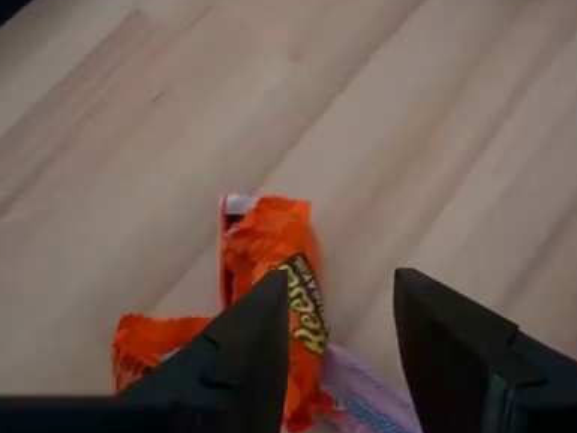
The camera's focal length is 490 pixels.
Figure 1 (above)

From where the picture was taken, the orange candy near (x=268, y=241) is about 0.15 m away.
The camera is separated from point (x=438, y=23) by 0.20 m.
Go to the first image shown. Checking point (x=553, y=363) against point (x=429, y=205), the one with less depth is point (x=553, y=363).
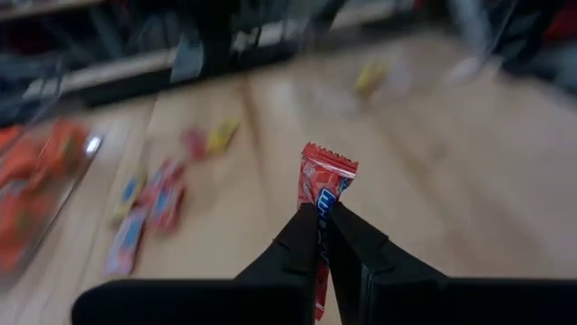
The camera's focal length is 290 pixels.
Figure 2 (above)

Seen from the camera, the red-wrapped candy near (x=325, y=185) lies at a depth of 0.11 m.
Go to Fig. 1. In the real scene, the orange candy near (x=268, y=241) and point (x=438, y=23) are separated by 0.12 m, point to point.
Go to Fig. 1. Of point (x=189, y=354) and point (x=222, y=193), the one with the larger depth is point (x=222, y=193).
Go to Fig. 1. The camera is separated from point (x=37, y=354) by 0.16 m.
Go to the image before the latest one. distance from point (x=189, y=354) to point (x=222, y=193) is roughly 0.11 m
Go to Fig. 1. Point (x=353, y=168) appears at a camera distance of 0.18 m.
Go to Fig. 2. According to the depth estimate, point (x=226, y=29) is 0.43 m from the camera.
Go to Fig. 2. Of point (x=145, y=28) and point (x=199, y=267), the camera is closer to point (x=199, y=267).
